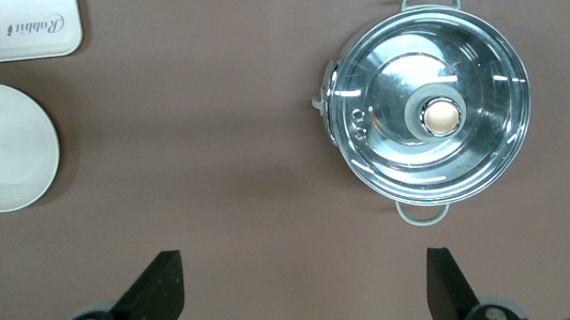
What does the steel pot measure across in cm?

24.4cm

